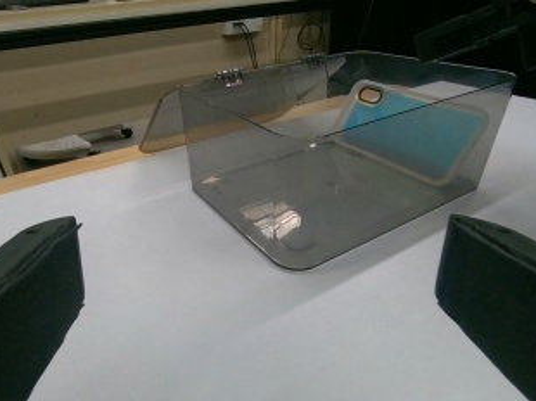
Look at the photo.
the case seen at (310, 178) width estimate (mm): 257
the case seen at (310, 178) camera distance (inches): 8.6
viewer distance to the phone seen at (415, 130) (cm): 24.6
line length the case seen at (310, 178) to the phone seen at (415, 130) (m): 0.088
